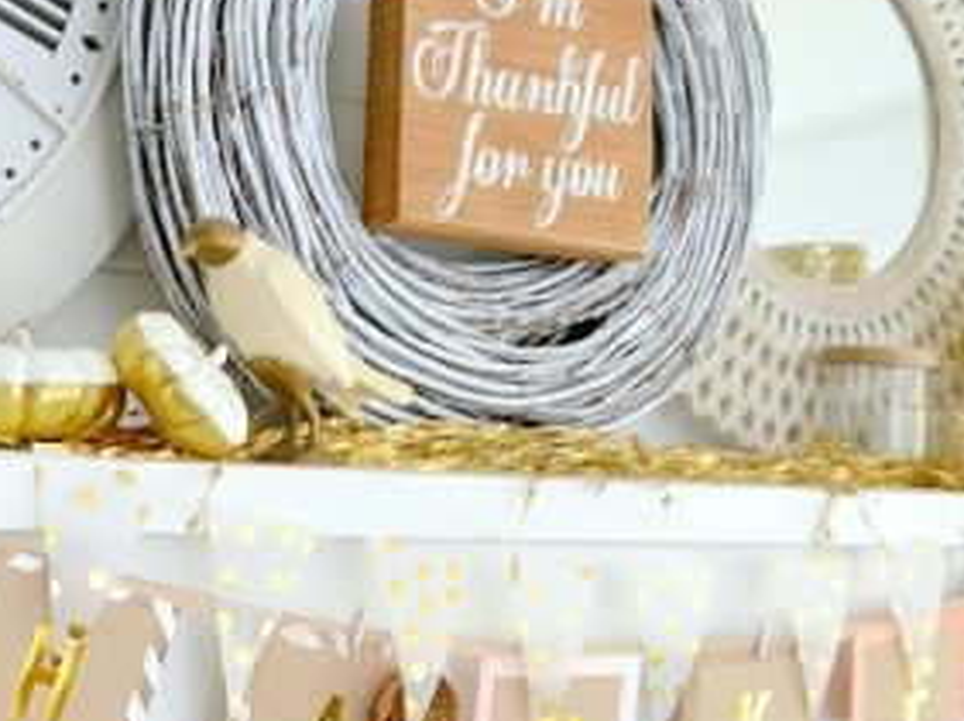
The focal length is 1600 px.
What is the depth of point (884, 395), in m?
1.401
